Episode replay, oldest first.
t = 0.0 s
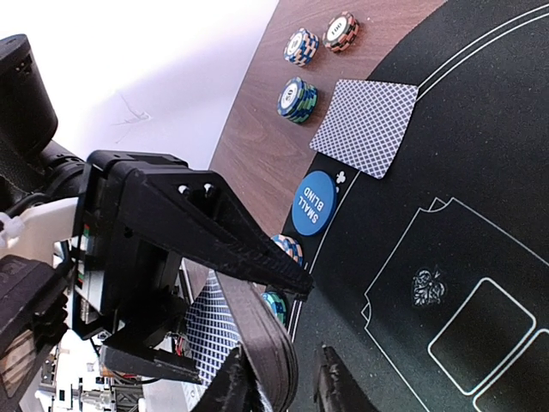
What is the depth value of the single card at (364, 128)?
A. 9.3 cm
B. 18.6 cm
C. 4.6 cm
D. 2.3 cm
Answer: B
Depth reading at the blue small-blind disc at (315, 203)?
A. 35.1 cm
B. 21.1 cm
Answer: B
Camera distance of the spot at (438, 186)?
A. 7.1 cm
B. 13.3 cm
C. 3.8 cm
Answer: B
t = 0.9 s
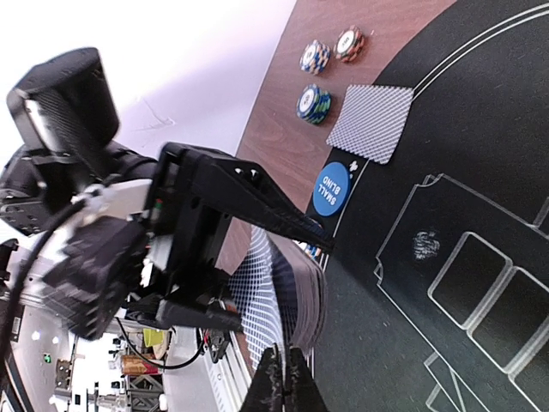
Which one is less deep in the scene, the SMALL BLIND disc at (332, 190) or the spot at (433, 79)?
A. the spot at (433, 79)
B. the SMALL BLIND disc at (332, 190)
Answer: A
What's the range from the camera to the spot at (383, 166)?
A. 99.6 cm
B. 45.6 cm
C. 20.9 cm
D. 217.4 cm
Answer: C
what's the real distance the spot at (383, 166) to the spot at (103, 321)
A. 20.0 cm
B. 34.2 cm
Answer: A
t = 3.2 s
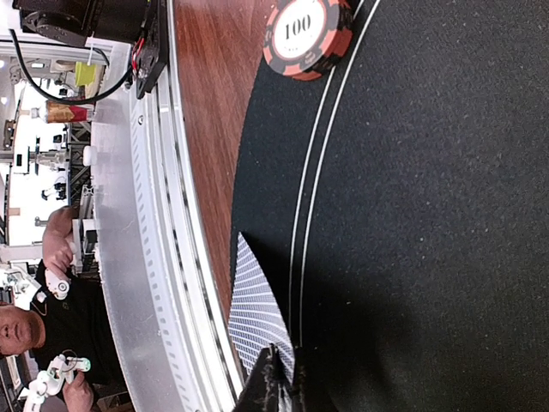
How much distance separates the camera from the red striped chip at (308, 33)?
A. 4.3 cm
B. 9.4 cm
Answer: B
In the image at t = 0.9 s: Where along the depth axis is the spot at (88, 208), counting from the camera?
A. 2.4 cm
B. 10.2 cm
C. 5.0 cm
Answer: B
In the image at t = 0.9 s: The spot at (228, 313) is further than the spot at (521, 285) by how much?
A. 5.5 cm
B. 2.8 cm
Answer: A
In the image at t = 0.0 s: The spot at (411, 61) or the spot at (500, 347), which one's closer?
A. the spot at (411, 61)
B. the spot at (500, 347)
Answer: B
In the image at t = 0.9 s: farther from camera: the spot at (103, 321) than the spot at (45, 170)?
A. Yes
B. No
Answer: B
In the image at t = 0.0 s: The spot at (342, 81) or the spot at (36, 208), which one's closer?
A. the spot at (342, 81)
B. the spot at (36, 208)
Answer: B
